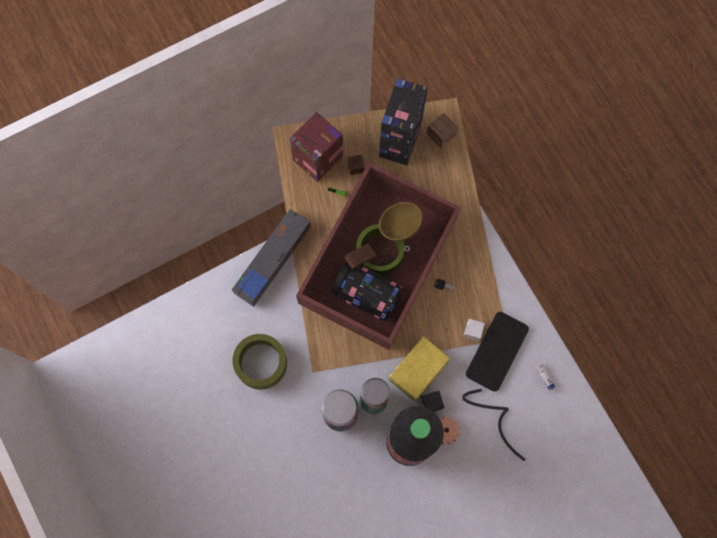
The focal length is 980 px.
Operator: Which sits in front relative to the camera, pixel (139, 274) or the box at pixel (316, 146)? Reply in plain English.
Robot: Pretty sure it's the box at pixel (316, 146).
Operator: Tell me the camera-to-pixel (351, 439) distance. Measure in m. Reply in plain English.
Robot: Looks like 1.85 m.
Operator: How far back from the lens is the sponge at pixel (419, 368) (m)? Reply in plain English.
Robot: Maybe 1.85 m.
